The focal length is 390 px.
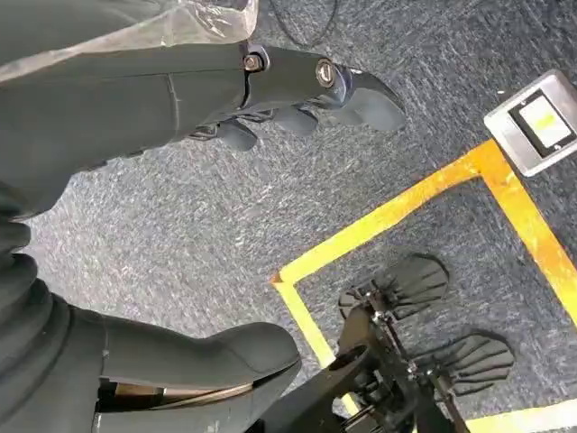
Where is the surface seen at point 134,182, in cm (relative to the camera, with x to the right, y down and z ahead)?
(-42.8, -9.4, 108.4)

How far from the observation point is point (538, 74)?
0.550m

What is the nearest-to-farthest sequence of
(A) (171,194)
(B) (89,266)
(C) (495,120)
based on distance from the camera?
(C) (495,120) < (A) (171,194) < (B) (89,266)

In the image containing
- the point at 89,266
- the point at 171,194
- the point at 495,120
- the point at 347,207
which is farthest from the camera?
the point at 89,266

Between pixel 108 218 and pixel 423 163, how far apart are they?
949 millimetres

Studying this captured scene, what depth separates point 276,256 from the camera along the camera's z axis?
0.878 metres

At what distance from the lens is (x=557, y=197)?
570mm

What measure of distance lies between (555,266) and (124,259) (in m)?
1.101

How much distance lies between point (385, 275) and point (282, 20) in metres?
0.520

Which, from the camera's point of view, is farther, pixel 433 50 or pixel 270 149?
pixel 270 149

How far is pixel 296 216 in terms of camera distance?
824 mm

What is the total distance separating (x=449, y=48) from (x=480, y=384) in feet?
1.893

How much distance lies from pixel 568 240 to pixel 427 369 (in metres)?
0.317

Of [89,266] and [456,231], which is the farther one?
[89,266]

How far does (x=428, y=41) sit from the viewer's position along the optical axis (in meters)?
0.614

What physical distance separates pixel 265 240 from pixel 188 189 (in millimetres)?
251

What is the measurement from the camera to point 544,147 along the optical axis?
22.17 inches

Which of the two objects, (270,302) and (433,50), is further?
(270,302)

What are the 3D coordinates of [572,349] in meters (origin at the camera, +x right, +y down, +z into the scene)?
(0.456, 0.214, 0.603)

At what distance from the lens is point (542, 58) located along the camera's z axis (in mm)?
544

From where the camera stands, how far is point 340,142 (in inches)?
28.88

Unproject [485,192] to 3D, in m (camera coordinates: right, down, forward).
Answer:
(0.321, -0.039, 0.620)

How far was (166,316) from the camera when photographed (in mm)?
1142
